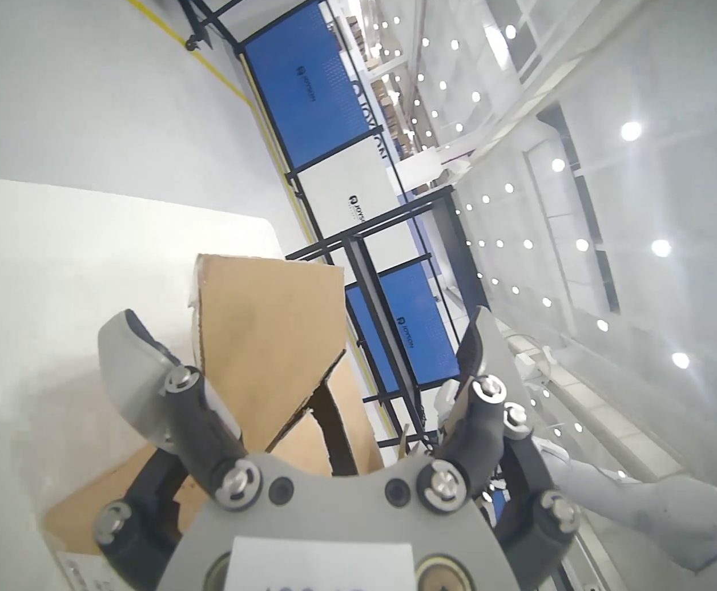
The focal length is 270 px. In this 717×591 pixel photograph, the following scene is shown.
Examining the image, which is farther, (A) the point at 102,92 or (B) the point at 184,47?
(B) the point at 184,47

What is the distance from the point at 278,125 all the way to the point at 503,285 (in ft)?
16.927

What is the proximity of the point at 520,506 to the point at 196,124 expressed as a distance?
223.8cm

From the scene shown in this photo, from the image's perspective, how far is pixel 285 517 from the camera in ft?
0.172

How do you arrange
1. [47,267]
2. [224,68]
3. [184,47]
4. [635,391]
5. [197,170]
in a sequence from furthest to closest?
[635,391]
[224,68]
[184,47]
[197,170]
[47,267]

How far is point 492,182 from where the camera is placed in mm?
5190

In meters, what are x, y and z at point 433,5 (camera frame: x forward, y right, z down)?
(3.832, 1.123, -4.281)

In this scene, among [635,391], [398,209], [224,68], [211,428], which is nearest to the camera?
[211,428]

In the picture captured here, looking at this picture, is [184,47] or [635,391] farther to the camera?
[635,391]

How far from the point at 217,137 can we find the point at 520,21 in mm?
4393

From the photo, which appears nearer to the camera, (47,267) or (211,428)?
(211,428)

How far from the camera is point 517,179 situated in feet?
16.200

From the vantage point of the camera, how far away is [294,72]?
9.022 feet

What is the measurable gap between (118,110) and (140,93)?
0.254 m

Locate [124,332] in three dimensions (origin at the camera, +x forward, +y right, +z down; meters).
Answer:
(0.081, -0.075, 0.012)

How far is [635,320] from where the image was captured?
464.2 cm

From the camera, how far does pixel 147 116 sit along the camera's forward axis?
49.17 inches

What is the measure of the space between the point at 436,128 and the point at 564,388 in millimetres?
5354

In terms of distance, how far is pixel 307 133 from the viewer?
287.4 centimetres

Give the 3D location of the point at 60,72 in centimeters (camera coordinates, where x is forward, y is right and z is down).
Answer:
(84.3, -112.5, -85.4)

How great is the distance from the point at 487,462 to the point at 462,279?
0.968 metres

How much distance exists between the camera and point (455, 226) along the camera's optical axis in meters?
0.832

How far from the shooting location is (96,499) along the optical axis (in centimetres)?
17.0
